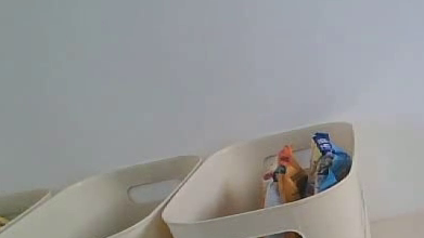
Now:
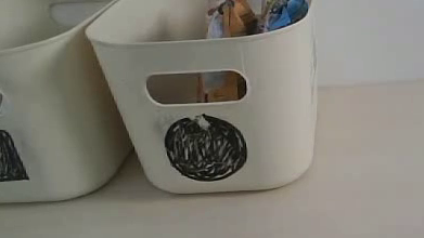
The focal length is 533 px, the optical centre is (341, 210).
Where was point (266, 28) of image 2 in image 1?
[316, 188]
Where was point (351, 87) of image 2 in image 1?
[402, 218]
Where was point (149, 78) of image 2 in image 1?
out of view
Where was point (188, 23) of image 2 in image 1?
[247, 186]
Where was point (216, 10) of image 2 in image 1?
[271, 176]
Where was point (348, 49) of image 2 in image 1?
[393, 184]
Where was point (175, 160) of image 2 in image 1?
out of view
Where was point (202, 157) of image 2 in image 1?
out of view
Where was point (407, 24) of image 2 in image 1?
out of view
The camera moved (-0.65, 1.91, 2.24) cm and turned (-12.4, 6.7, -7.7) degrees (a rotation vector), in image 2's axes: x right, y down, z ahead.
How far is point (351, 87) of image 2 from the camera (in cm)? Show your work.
In image 1: (402, 218)
Lens distortion: small
Without the rotation = (402, 218) rotated by (12.4, -6.7, 7.7) degrees = (346, 106)
Disparity in y = 106 − 87 = 19 px
Pixels from centre = 106 − 210 = -104 px
Depth = (focal length × move down − pixels from centre × move ahead) ÷ disparity = (533 × 1.91 − (-104) × 2.24) ÷ 19 = (1018.03 − (-232.96)) ÷ 19 = 1250.99 ÷ 19 = 65.8 cm
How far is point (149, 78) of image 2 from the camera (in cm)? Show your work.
In image 1: out of view, so can't triangulate
Depth ≈ 41.6 cm
